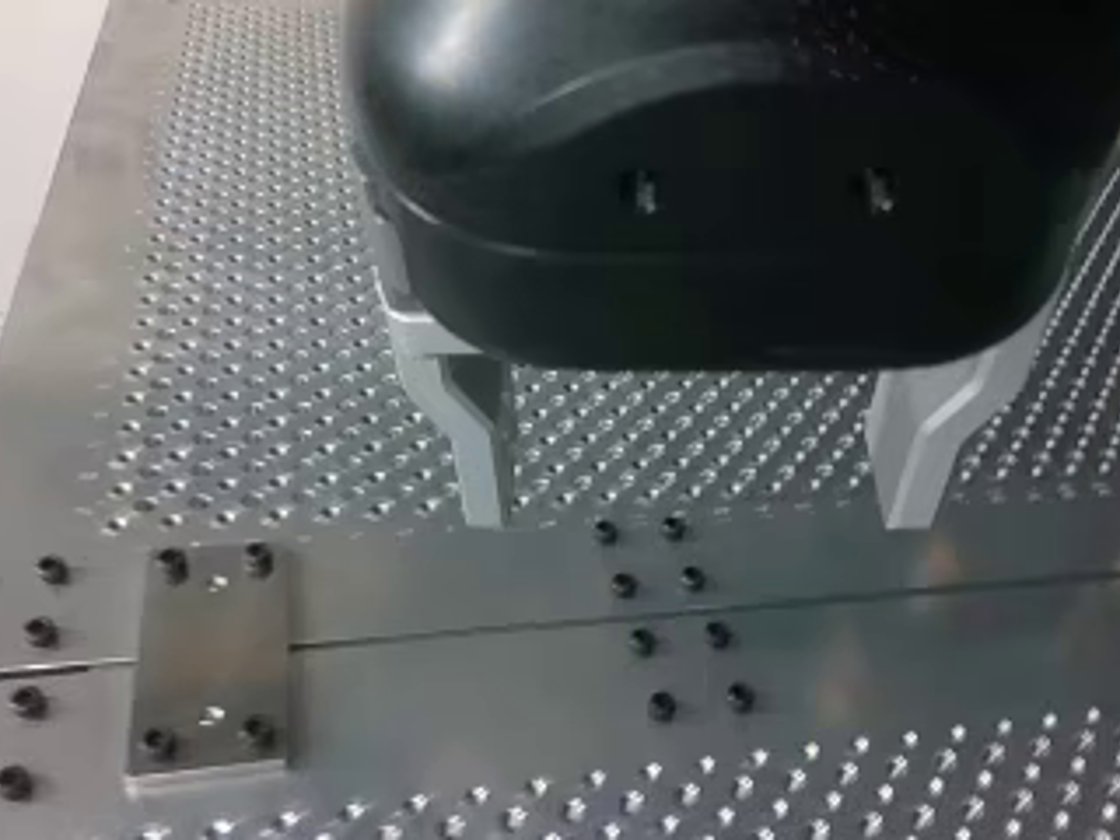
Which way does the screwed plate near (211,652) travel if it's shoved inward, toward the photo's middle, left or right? right
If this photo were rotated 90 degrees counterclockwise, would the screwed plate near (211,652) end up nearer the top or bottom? bottom
